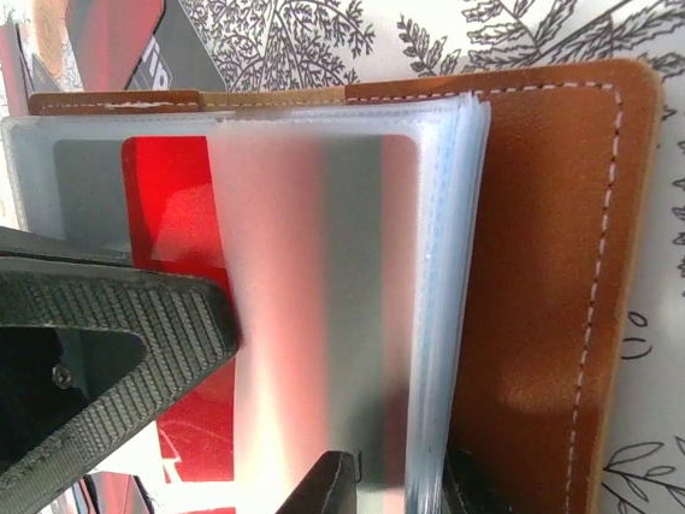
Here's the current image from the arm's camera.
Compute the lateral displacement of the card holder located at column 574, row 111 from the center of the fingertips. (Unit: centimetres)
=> right: 2.2
